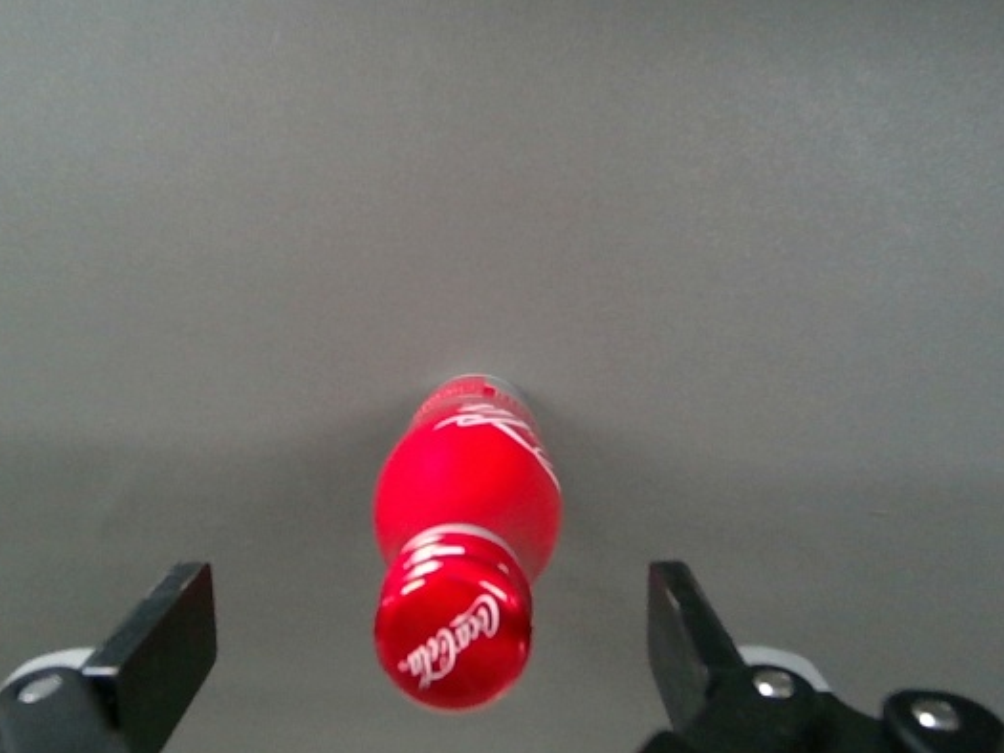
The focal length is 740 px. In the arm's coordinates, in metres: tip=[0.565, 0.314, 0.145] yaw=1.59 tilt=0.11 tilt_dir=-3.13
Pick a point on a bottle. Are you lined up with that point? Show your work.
Bottle: at (467, 488)
Spot straight below the gripper: (423, 575)
Error right in the picture: about 0.010 m
Error up in the picture: about 0.013 m
Picture right, in the arm's axes = (cos(yaw), sin(yaw)) = (cos(1.59), sin(1.59)) = (-0.019, 1.000)
Picture up, in the arm's axes = (-sin(yaw), cos(yaw)) = (-1.000, -0.019)
Move = error right * picture right + error up * picture up = 0.010 * (-0.019, 1.000) + 0.013 * (-1.000, -0.019) = (-0.013, 0.010) m
New position = tip + move = (0.565, 0.314) + (-0.013, 0.010) = (0.552, 0.324) m
Distance to move = sqrt((-0.013)^2 + 0.010^2) = 0.016 m
Lined up (within 0.02 m)? 0.016 < 0.02, so yes
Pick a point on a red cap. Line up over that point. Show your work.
Red cap: at (454, 616)
Spot straight below the gripper: (423, 575)
Error right in the picture: about 0.007 m
Error up in the picture: about -0.003 m
Picture right, in the arm's axes = (cos(yaw), sin(yaw)) = (cos(1.59), sin(1.59)) = (-0.019, 1.000)
Picture up, in the arm's axes = (-sin(yaw), cos(yaw)) = (-1.000, -0.019)
Move = error right * picture right + error up * picture up = 0.007 * (-0.019, 1.000) + (-0.003) * (-1.000, -0.019) = (0.003, 0.007) m
New position = tip + move = (0.565, 0.314) + (0.003, 0.007) = (0.568, 0.321) m
Distance to move = sqrt(0.003^2 + 0.007^2) = 0.008 m
Lined up before moving (within 0.02 m)? 0.008 < 0.02, so yes
